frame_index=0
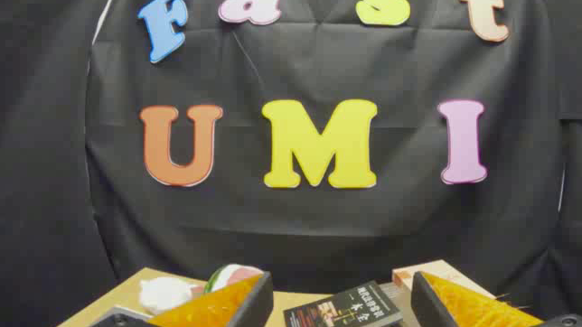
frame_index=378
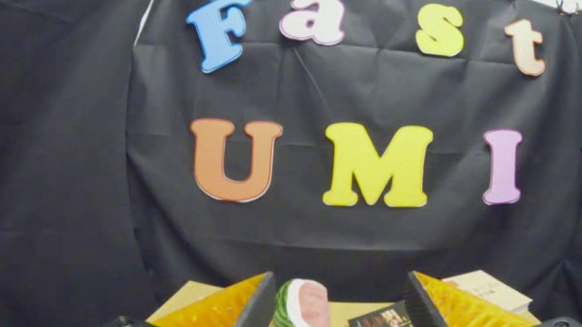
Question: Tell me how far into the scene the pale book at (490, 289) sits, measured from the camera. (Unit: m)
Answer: approx. 0.608 m

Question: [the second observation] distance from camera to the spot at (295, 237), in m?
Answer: approx. 0.969 m

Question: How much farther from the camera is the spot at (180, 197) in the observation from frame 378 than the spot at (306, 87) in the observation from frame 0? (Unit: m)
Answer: 0.137 m

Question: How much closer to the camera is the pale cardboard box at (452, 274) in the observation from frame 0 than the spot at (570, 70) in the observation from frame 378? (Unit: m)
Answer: 0.109 m

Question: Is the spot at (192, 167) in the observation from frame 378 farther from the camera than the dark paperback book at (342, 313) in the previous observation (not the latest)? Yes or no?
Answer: yes

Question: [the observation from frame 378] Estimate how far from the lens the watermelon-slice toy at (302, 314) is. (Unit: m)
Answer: approx. 0.614 m

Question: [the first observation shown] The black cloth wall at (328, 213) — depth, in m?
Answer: approx. 0.898 m

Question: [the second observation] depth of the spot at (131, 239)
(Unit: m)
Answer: approx. 1.041 m

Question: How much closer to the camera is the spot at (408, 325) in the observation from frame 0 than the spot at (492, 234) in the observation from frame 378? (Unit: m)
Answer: 0.353 m

